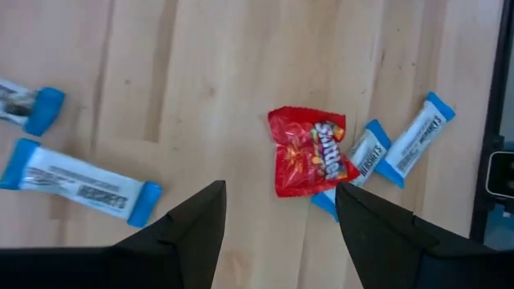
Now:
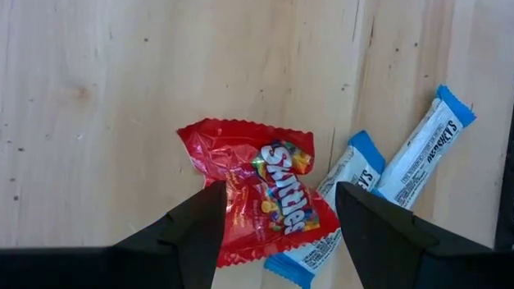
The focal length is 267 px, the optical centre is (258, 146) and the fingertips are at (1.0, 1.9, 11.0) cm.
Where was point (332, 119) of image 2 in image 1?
[355, 111]
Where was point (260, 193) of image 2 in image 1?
[312, 152]
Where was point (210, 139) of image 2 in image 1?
[285, 119]
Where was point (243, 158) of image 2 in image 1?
[304, 130]
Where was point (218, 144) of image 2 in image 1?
[290, 121]
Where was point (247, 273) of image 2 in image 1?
[300, 205]
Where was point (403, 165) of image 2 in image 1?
[403, 144]
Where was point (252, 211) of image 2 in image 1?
[306, 163]
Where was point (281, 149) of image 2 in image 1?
[326, 125]
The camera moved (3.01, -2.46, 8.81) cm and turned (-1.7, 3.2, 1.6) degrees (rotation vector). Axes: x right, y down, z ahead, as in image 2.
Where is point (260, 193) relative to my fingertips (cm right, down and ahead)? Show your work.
Same point in image 1: (312, 152)
Lens distortion: small
Without the rotation = (312, 152) rotated by (1.7, -3.2, -1.6) degrees = (297, 143)
Shift in y = 143 − 193 = -50 px
Pixels from centre = 143 − 146 = -3 px
Depth = (focal length × move down − pixels from centre × move ahead) / shift = (267 × (-2.46) − (-3) × 8.81) / (-50) = (-656.82 − (-26.43)) / (-50) = -630.39 / (-50) = 12.6 cm
Right of the camera = (x − centre x) × depth / focal length = (260 − 258) × 12.6 / 267 = 0.1 cm
Down from the camera = (y − centre y) × depth / focal length = (193 − 146) × 12.6 / 267 = 2.2 cm
Offset = (right, down, depth) − fingertips = (0.1, 2.2, 12.6) − (1.0, 1.9, 11.0) = (-0.9, 0.3, 1.6) cm
Is that point where the fingertips would close? maybe
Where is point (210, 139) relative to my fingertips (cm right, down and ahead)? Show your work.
Same point in image 1: (285, 119)
Lens distortion: small
Without the rotation = (285, 119) rotated by (1.7, -3.2, -1.6) degrees = (269, 111)
Shift in x = 269 − 210 = 59 px
Pixels from centre = 269 − 258 = 11 px
Depth = (focal length × move right − pixels from centre × move ahead) / shift = (267 × 3.01 − 11 × 8.81) / 59 = (803.67 − 96.91) / 59 = 706.76 / 59 = 12.0 cm
Right of the camera = (x − centre x) × depth / focal length = (210 − 258) × 12.0 / 267 = -2.2 cm
Down from the camera = (y − centre y) × depth / focal length = (139 − 146) × 12.0 / 267 = -0.3 cm
Offset = (right, down, depth) − fingertips = (-2.2, -0.3, 12.0) − (1.0, 1.9, 11.0) = (-3.2, -2.2, 1.0) cm
Is that point where the fingertips would close? no
